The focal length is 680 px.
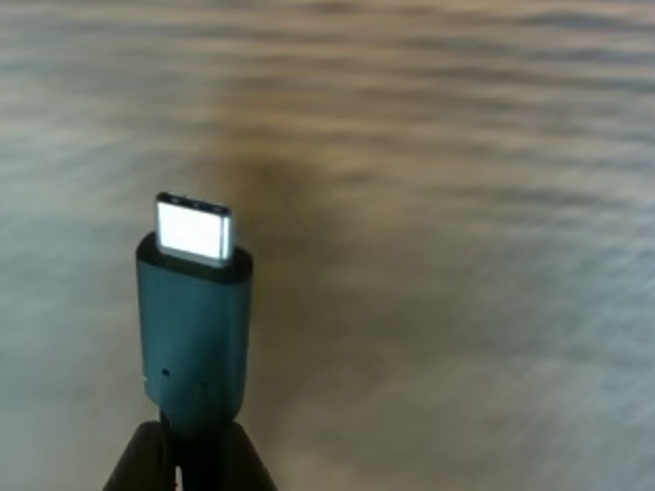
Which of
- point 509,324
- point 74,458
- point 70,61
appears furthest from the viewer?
point 74,458

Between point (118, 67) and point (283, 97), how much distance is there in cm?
1.8

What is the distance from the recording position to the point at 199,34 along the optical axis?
65 millimetres

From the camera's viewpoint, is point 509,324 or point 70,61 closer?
point 70,61

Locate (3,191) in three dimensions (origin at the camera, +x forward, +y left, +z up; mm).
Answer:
(78, 40, 7)

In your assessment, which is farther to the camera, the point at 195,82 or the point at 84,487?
the point at 84,487

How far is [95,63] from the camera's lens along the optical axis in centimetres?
6.7

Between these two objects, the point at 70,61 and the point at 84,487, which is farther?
the point at 84,487

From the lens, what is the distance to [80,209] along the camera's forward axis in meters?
0.08

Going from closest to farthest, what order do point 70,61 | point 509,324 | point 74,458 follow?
1. point 70,61
2. point 509,324
3. point 74,458

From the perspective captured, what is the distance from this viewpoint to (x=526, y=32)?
0.07 metres

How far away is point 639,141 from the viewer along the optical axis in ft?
0.24

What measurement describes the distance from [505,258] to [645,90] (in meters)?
0.02

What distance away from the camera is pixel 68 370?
9.9cm

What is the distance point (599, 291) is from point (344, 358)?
3.1 cm

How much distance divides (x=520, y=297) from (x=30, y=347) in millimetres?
68

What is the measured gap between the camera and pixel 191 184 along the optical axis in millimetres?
77

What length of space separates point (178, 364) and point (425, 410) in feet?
0.13

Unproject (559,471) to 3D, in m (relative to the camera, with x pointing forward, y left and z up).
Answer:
(0.107, -0.032, -0.032)

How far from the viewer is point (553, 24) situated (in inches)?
2.54

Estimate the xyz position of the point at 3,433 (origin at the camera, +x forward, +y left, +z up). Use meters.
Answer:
(0.111, 0.056, -0.033)

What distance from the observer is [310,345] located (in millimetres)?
93

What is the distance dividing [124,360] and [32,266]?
0.067ft
